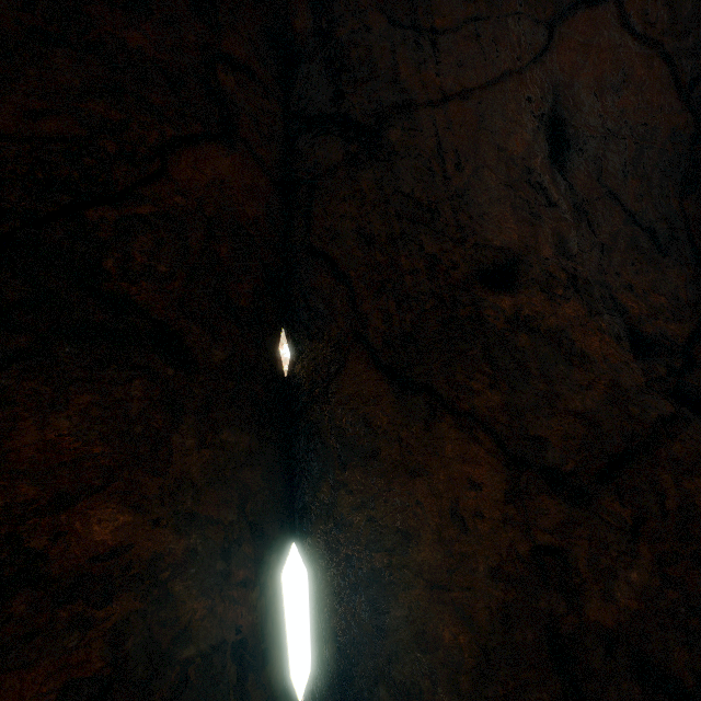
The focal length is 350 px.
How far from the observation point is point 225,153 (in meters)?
1.65

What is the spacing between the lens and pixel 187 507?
1.14 m

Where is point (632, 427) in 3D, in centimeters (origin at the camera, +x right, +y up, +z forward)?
(126, -34, 156)

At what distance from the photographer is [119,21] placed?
1482 millimetres

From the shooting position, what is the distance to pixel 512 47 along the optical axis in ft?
6.34

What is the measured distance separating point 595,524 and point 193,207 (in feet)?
6.72

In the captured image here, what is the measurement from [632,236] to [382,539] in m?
2.50

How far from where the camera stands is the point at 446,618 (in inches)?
45.6

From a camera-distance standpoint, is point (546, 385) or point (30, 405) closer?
point (30, 405)

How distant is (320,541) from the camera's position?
4.74 feet

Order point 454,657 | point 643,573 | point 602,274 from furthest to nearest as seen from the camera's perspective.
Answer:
1. point 602,274
2. point 643,573
3. point 454,657

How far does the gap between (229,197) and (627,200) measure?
8.22 feet

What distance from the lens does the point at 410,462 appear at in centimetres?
141

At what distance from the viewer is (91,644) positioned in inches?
35.2

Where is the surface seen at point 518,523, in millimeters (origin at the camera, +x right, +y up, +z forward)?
(625, -642, 1304)

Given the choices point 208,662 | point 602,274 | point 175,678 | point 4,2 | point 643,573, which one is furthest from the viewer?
point 602,274

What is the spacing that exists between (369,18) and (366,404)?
1.97 m

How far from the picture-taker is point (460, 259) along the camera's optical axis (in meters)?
1.79

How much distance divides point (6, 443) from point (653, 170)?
3.61 m

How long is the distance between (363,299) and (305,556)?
1211mm

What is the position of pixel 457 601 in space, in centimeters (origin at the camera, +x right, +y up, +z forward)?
(36, -84, 118)

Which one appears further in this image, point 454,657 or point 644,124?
point 644,124

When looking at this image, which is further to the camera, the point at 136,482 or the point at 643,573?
the point at 643,573
